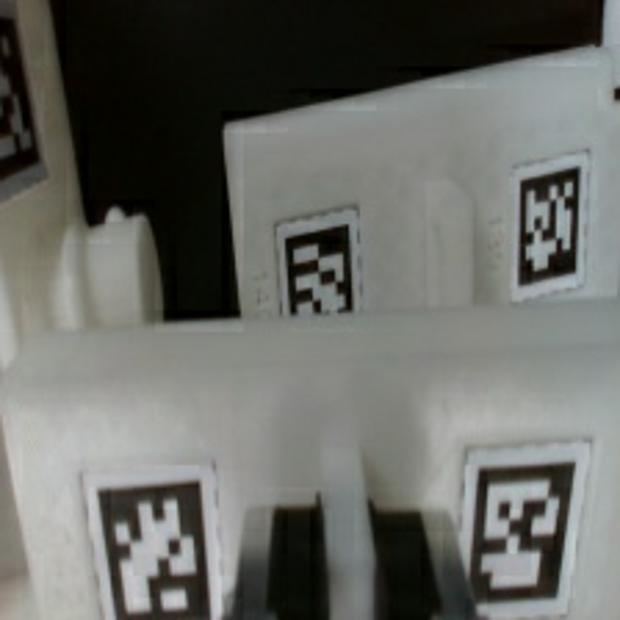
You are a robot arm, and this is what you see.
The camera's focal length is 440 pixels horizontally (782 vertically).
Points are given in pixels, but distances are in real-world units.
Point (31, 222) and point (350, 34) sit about 9.1cm from each other.
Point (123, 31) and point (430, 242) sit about 9.6cm from each other.
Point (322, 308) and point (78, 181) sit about 7.7cm from each other.
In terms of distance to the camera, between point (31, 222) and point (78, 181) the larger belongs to point (78, 181).
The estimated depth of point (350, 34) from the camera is 13.5cm.
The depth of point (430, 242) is 13.0cm.
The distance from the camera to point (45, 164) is 11.4cm.
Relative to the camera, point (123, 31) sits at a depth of 12.8cm.
